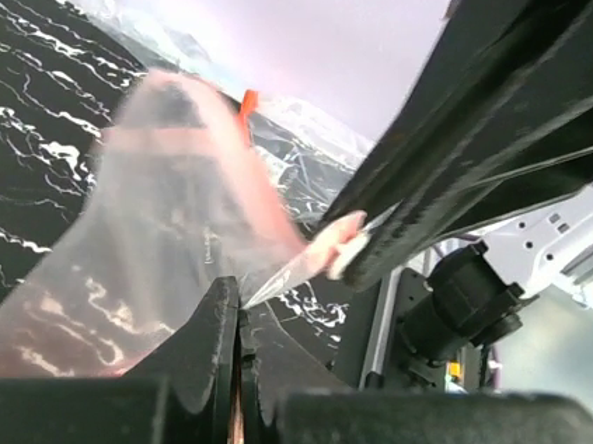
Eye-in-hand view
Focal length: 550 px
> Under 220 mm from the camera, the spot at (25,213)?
No.
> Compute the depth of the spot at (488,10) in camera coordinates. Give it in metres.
Maybe 0.126 m.
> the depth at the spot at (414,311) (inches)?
Maybe 23.5 in.
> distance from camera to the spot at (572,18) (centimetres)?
The camera is 12.6 cm from the spot at (572,18).
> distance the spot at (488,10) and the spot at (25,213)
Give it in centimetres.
That's roughly 46.8 cm.
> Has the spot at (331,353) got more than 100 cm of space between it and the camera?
No.
